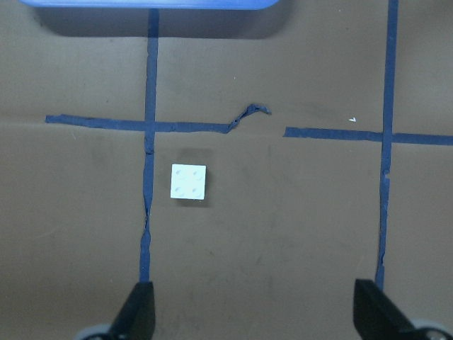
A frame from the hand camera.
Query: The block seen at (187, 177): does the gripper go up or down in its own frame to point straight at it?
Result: up
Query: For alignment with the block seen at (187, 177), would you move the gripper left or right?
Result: left
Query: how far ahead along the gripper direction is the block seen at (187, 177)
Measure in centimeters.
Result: 15.5
